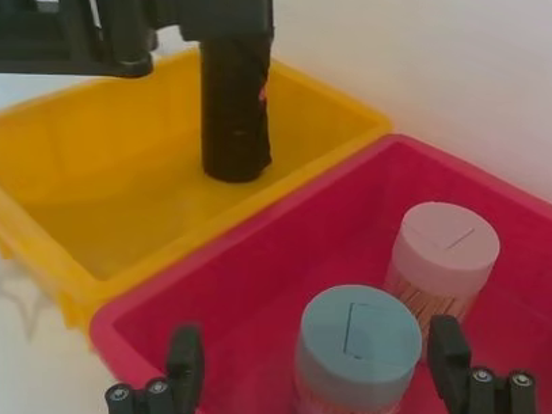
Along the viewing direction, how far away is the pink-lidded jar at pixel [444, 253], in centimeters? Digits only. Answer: 25.2
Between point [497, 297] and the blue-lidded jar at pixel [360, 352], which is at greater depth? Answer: point [497, 297]
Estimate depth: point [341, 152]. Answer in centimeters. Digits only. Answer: 33.5
